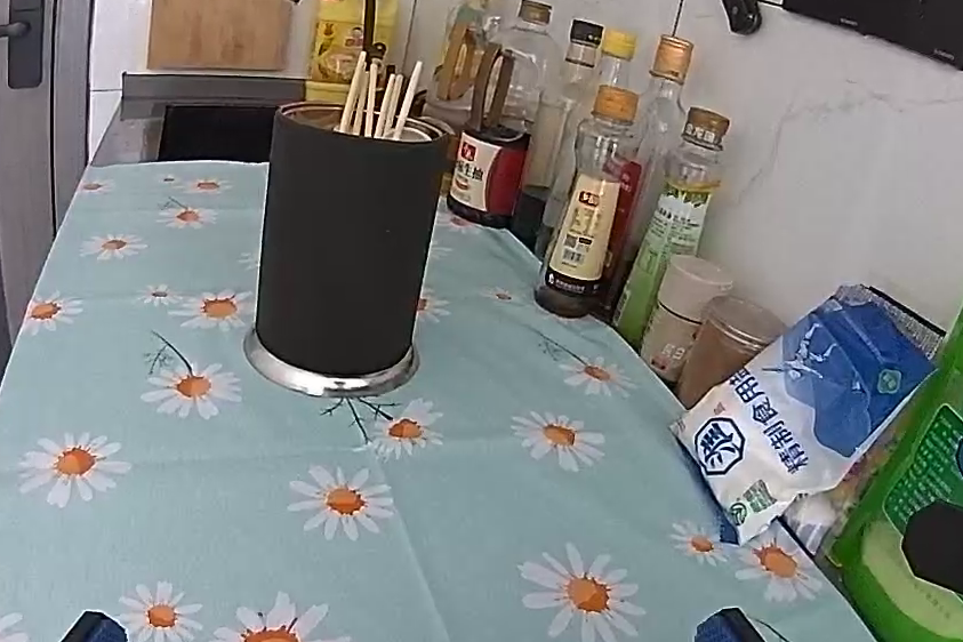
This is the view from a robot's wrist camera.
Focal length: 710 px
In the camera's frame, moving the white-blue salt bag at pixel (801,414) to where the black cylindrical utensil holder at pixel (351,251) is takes 28.0 cm left, 9.3 cm up and 0.2 cm back.
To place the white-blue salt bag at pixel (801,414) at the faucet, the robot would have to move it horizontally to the left in the image.
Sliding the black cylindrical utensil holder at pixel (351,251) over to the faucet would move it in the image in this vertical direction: up.
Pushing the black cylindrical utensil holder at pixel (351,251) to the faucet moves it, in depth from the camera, farther
